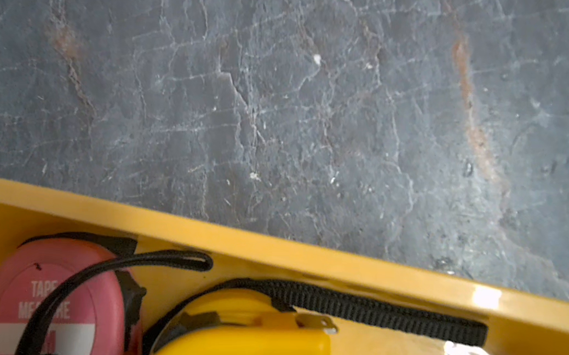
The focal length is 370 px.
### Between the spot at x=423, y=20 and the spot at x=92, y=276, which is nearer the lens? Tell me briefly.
Going with the spot at x=92, y=276.

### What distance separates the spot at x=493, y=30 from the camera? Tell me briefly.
0.163 m or so.

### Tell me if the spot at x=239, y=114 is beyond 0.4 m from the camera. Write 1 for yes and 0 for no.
0

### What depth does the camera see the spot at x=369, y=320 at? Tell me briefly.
It's 0.139 m away.

